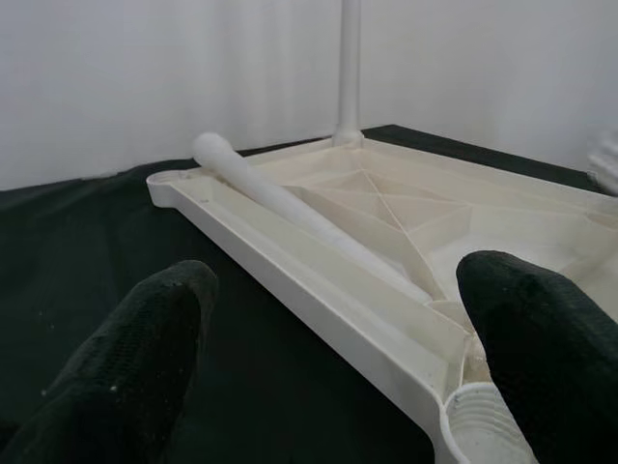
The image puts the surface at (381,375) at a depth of 18.2cm.
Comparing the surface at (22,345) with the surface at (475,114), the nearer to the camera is the surface at (22,345).
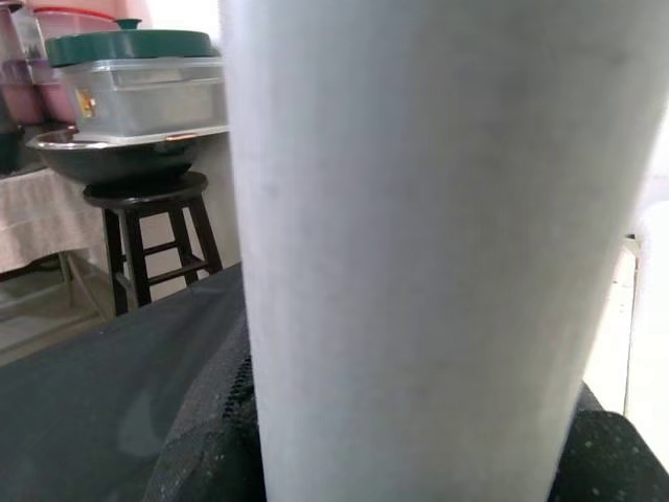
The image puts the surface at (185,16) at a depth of 85.3cm.
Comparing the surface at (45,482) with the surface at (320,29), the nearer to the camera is the surface at (320,29).
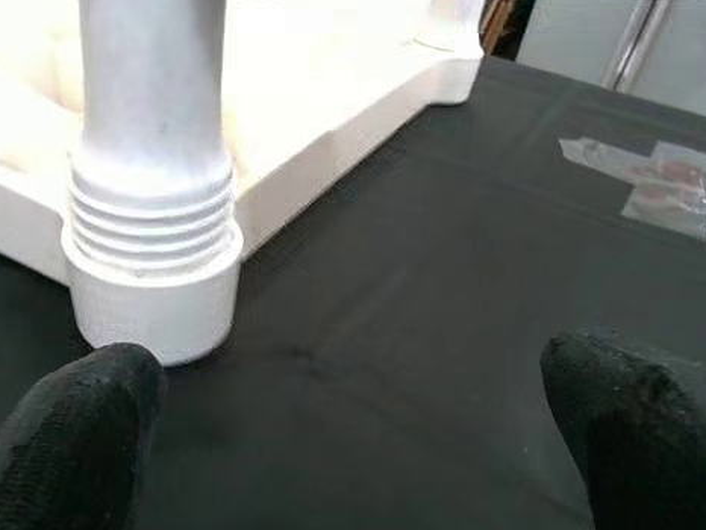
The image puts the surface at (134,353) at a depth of 9.4cm.
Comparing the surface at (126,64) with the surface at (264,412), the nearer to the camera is the surface at (126,64).
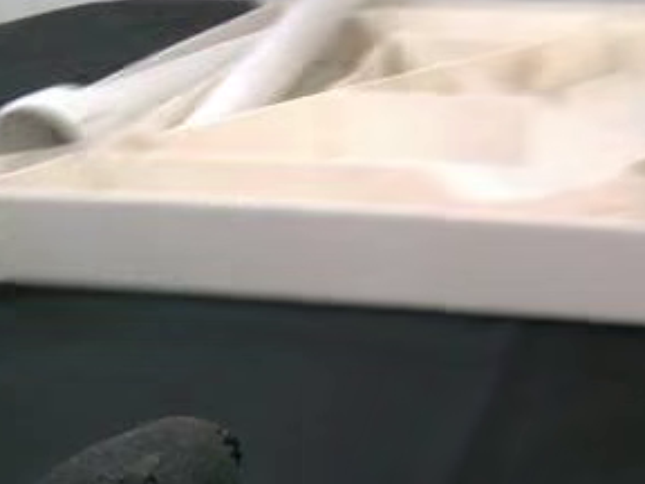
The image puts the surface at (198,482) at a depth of 8.8cm.
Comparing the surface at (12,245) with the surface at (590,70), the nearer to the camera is the surface at (12,245).
